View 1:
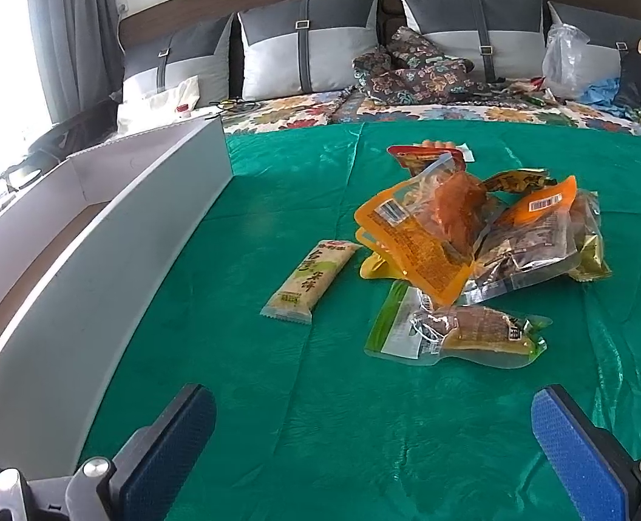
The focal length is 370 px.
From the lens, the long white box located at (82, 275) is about 24.3 cm away.
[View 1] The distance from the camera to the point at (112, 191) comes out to 55.8 cm.
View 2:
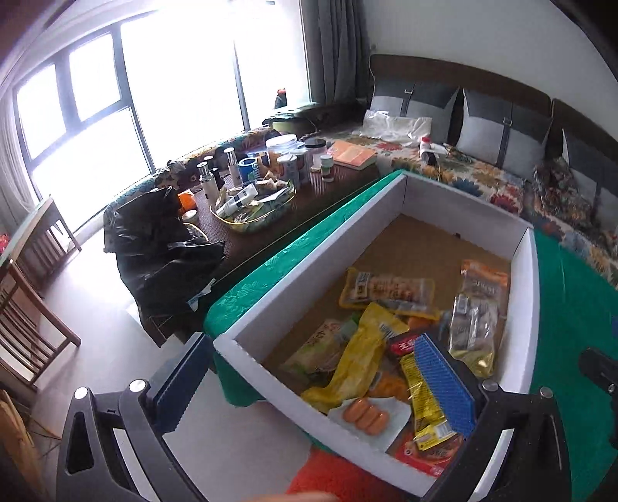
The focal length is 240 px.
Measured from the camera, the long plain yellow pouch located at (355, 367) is 27.4 cm away.
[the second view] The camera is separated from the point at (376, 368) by 27.8 cm.
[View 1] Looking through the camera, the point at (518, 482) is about 15.5 cm away.
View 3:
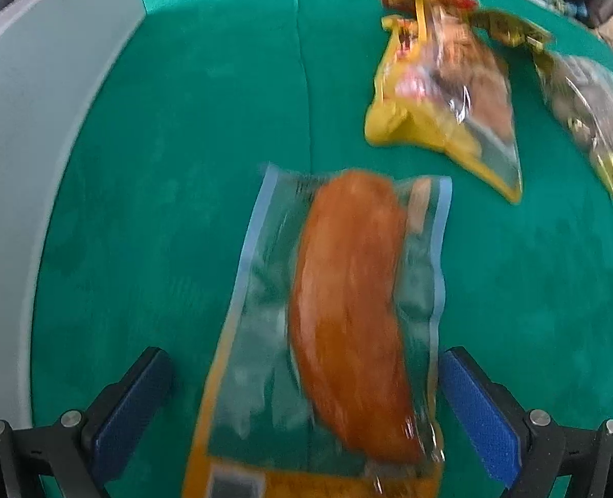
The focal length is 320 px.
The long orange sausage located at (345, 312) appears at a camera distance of 9.1 cm.
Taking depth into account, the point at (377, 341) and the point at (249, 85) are 16.4 cm apart.
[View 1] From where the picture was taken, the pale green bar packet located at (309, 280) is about 30.2 cm away.
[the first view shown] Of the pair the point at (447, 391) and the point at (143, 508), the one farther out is the point at (447, 391).
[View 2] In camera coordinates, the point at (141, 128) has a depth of 170.4 cm.
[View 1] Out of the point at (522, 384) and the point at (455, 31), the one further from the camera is the point at (455, 31).
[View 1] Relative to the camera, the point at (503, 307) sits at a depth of 25.4 cm.
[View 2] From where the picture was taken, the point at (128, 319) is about 126.2 cm away.
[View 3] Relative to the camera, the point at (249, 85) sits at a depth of 17.4 cm.
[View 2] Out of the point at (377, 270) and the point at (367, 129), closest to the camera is the point at (377, 270).
